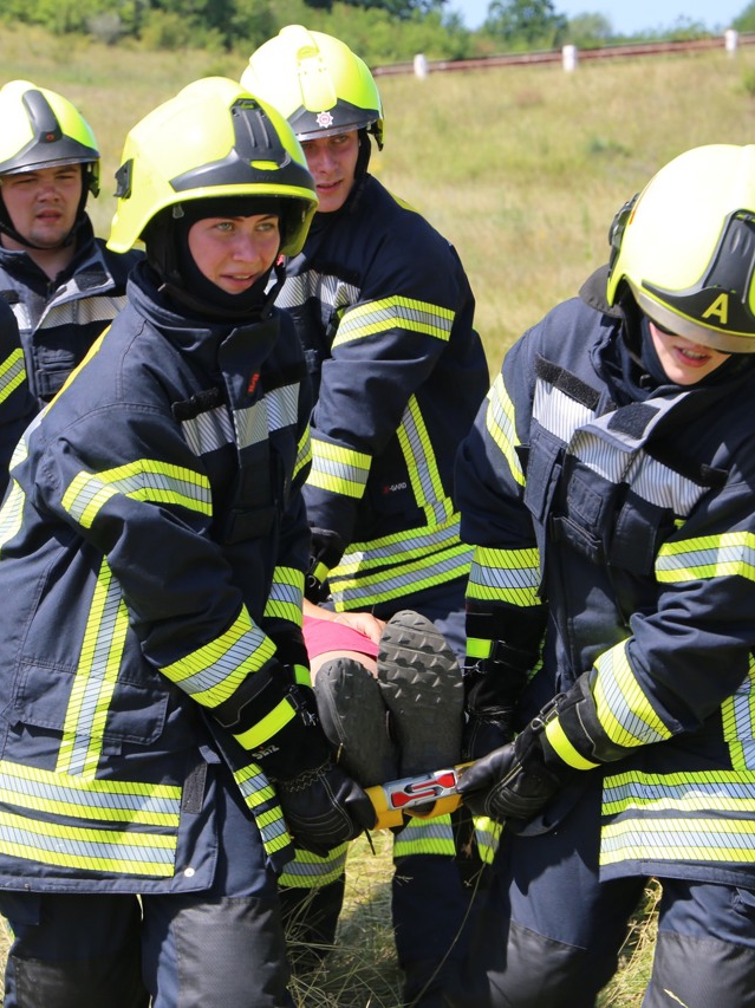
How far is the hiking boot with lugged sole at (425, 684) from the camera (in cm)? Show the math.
Edges: (406, 610), (437, 770)
True size ≈ 36.1 cm
Apparent size = √((437 − 406)² + (770 − 610)²) = 163 px
Focal length ≈ 1430 px
Depth = focal length × true size ÷ apparent size = 1430 × 36.1 ÷ 163 = 316.7 cm
